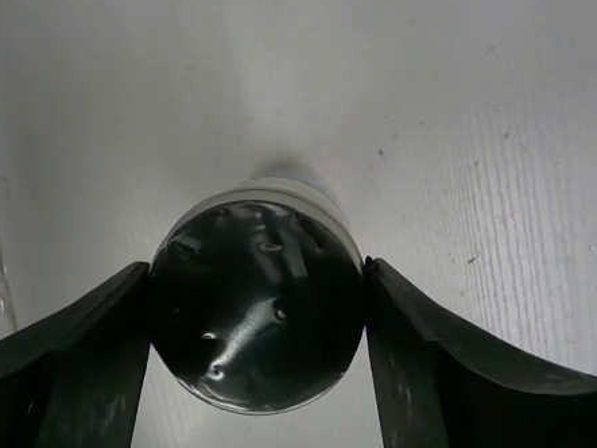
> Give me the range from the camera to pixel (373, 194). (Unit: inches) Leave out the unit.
10.8
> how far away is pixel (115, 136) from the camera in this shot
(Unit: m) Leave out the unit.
0.277
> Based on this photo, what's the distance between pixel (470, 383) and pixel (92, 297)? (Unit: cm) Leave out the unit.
7.8
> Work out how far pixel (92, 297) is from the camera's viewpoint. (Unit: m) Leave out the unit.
0.112
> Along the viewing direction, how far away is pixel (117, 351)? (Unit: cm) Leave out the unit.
11.3
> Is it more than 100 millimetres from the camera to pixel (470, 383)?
no
